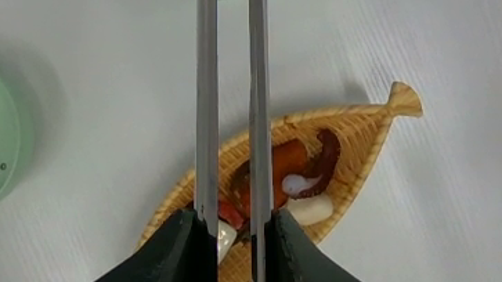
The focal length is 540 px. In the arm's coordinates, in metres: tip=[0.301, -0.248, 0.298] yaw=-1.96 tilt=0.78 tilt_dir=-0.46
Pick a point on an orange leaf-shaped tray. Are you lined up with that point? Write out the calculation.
Orange leaf-shaped tray: pixel (361, 127)
Where the gripper would land if lowered vertically: (231, 222)
Gap right in the picture ≈ 0.111 m
Gap up in the picture ≈ 0.014 m
Picture right, in the arm's axes = (cos(yaw), sin(yaw)) = (cos(-1.96), sin(-1.96)) = (-0.379, -0.925)
Picture up, in the arm's axes = (-sin(yaw), cos(yaw)) = (0.925, -0.379)
Move = gap right × picture right + gap up × picture up = 0.111 × (-0.379, -0.925) + 0.014 × (0.925, -0.379) = (-0.029, -0.108) m
Target = tip + move = (0.301, -0.248) + (-0.029, -0.108) = (0.272, -0.356) m
Distance to move = √((-0.029)² + (-0.108)²) = 0.112 m
Lined up (within 0.02 m)? 0.112 ≥ 0.02, so no
